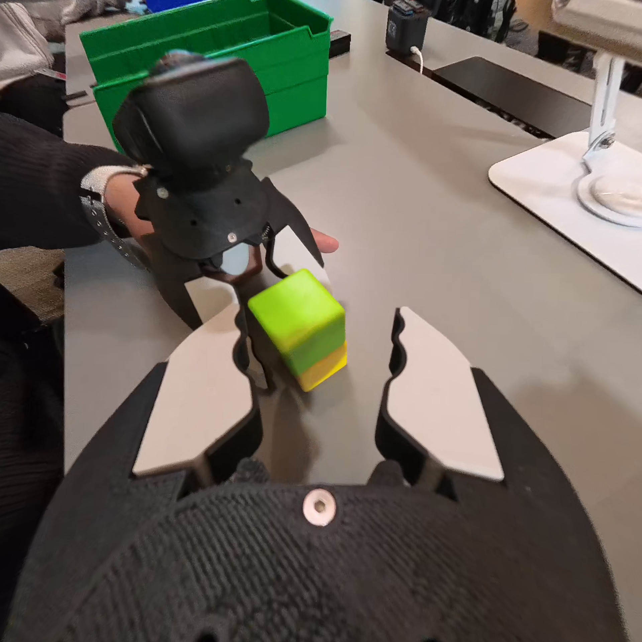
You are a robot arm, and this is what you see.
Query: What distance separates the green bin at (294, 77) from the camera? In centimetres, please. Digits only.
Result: 35
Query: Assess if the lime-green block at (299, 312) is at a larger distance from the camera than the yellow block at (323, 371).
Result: no
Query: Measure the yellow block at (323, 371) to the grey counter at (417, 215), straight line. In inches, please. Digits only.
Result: 8
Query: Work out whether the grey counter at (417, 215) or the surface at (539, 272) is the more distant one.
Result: grey counter at (417, 215)
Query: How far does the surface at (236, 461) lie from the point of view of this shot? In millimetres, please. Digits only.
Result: 71
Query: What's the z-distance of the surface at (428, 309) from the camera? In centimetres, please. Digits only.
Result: 24
